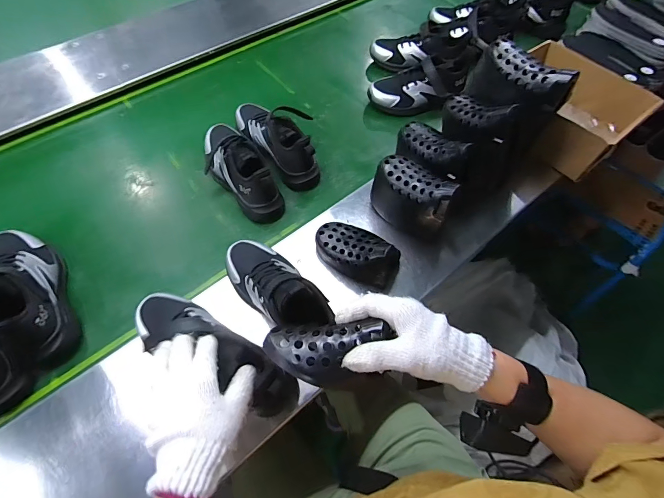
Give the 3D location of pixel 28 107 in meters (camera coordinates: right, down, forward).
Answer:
(-0.672, -0.313, 0.768)

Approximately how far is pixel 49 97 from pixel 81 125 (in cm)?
10.3

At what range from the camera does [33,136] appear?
75.5cm

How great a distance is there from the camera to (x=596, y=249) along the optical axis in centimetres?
110.0

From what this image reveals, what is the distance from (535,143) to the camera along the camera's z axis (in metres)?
0.66

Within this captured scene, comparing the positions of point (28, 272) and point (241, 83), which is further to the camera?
point (241, 83)

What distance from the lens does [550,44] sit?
2.578 feet

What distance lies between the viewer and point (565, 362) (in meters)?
0.97

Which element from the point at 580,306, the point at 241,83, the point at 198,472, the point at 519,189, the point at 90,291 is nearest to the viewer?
the point at 198,472

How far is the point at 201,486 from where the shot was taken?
29.9 cm

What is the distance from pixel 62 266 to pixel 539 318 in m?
1.21

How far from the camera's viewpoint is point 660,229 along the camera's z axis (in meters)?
0.98

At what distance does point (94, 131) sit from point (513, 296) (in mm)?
1190

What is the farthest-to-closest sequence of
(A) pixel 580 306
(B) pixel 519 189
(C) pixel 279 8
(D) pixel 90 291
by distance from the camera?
(A) pixel 580 306 → (C) pixel 279 8 → (B) pixel 519 189 → (D) pixel 90 291

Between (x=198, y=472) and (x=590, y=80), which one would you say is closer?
(x=198, y=472)

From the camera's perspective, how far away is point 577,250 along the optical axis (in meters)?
1.17

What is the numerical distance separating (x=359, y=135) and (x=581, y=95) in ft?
1.76

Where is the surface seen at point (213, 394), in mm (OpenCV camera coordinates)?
(-118, 145, 346)

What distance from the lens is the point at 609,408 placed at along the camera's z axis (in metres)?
0.34

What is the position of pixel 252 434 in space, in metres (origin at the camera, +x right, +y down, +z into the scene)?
(-0.129, 0.300, 0.560)

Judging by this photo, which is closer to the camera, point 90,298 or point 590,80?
point 90,298

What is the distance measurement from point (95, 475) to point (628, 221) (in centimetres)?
130.5

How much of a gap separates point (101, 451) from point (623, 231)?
4.231ft
